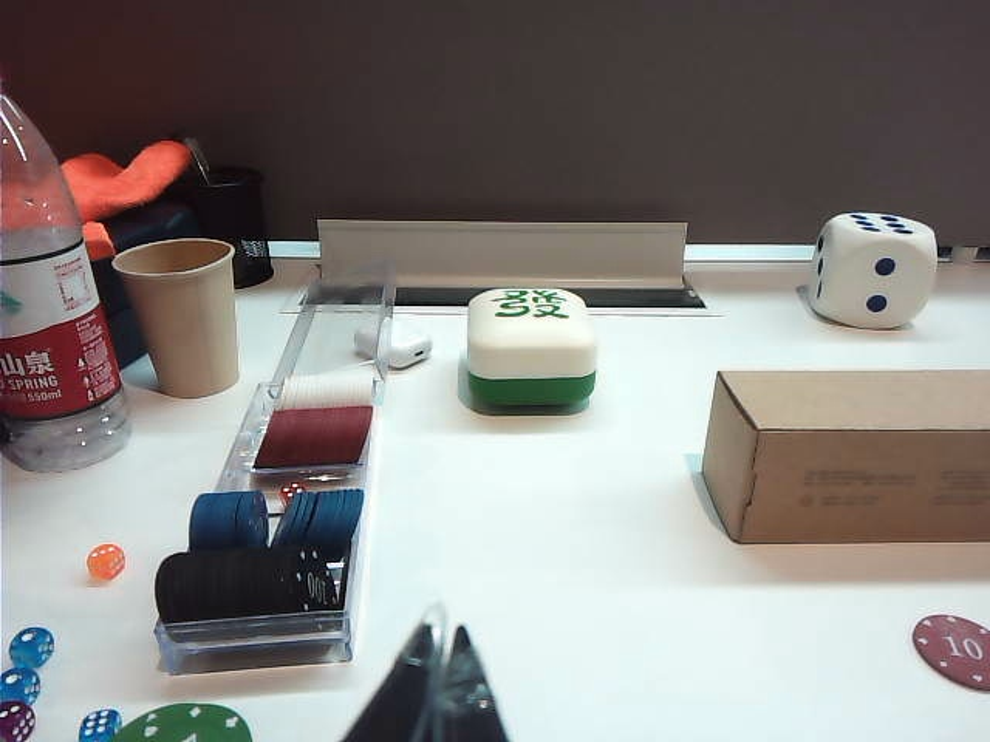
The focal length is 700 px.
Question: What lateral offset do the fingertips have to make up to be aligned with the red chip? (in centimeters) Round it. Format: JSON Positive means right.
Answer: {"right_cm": 20}

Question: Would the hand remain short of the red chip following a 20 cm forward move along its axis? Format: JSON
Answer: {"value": false}

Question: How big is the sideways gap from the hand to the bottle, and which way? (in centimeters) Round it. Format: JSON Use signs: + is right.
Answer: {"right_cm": -23}

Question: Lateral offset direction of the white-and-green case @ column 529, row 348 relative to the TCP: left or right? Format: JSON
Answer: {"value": "right"}

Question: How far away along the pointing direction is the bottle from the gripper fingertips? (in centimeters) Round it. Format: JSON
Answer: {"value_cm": 27}

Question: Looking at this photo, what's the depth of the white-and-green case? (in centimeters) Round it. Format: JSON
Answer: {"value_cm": 45}

